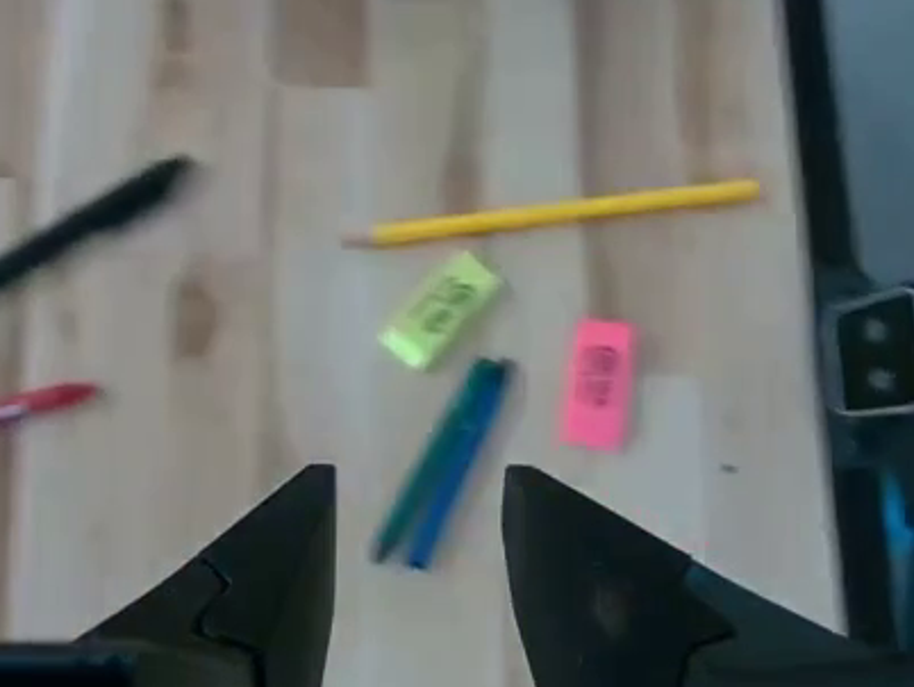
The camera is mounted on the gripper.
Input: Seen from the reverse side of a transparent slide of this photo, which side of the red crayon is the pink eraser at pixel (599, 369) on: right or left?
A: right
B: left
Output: B
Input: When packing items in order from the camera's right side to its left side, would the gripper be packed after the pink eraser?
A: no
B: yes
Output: B
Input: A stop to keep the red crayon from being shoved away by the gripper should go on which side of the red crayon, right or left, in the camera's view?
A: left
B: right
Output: A
